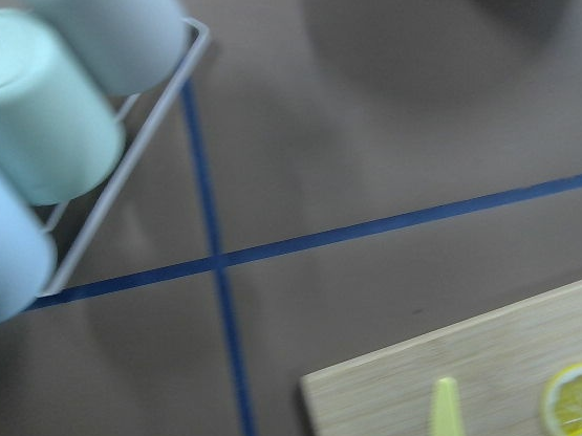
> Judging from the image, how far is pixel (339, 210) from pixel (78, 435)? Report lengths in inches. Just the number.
10
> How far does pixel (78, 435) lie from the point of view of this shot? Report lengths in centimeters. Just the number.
34
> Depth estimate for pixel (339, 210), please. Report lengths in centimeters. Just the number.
36
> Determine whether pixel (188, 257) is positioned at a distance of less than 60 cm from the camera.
yes
